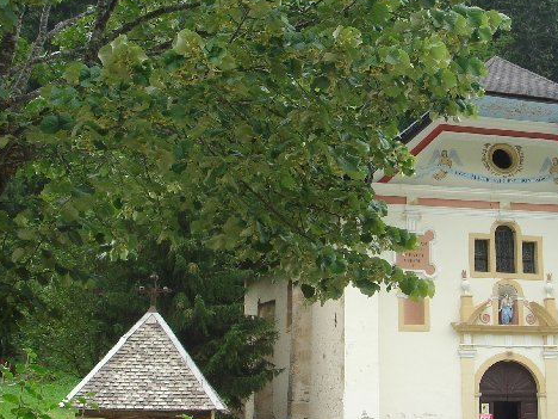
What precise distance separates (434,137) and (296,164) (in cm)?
1490

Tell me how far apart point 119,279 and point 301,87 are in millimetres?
19210

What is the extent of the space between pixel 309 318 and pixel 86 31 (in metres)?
15.3

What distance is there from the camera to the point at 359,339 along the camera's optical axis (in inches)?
745

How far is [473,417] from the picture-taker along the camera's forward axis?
1958 cm

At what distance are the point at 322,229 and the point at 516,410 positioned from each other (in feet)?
51.1

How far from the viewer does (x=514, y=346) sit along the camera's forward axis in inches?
792

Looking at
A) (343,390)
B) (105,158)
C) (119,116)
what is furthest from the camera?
(343,390)

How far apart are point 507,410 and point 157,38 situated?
1606cm

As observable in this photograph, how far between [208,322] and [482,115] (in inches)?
320

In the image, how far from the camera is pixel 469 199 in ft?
66.7

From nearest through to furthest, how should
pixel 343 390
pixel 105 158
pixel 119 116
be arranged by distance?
1. pixel 119 116
2. pixel 105 158
3. pixel 343 390

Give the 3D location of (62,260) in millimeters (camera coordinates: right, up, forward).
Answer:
(-1372, -325, 6374)

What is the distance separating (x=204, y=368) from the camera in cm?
2313

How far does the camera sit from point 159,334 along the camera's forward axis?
13.6 m

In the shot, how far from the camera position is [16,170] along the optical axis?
6074mm

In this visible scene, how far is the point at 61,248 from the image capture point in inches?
241

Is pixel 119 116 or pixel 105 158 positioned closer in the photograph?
pixel 119 116

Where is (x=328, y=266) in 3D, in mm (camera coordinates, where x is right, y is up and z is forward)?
(280, -323, 5589)

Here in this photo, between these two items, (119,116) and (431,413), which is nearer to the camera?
(119,116)

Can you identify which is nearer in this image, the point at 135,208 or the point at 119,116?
the point at 119,116

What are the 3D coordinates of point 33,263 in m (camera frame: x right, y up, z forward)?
(-1.43, -0.31, 5.86)

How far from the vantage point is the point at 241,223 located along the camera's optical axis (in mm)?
5788
